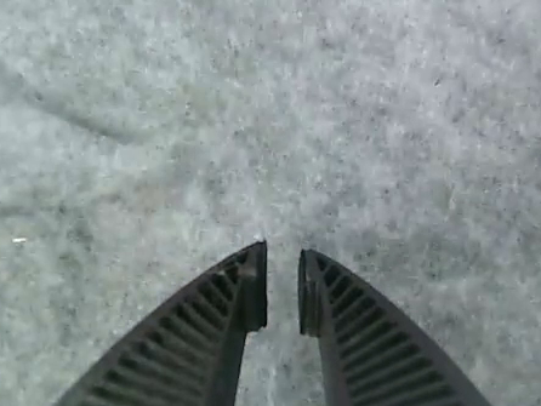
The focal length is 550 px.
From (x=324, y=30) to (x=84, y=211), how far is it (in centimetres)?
8.5

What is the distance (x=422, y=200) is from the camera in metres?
0.155

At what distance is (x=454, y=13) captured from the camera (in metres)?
0.160

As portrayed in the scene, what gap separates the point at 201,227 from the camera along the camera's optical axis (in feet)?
0.503

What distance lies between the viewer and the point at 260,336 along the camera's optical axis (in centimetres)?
15.3

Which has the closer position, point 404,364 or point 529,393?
point 404,364

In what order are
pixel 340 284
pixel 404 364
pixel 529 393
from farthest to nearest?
1. pixel 529 393
2. pixel 340 284
3. pixel 404 364

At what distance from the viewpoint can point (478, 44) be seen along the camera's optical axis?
0.159 m

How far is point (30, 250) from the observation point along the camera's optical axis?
0.152 m

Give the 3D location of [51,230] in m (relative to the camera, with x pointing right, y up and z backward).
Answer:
(-0.058, -0.007, -0.152)

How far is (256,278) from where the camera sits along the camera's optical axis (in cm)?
11.8

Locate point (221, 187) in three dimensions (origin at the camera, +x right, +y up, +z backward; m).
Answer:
(-0.014, 0.004, -0.156)

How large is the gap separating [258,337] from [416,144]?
2.78 inches

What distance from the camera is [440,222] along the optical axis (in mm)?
154

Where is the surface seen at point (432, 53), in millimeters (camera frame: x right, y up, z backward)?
(49, 45, -159)

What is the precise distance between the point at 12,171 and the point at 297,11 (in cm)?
9.0

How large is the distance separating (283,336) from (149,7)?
0.332 ft

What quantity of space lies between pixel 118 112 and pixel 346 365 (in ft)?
0.320

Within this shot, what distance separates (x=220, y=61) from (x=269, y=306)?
0.235 feet

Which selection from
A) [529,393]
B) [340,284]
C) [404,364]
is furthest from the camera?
[529,393]

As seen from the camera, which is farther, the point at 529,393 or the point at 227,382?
the point at 529,393

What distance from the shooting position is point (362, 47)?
159 mm
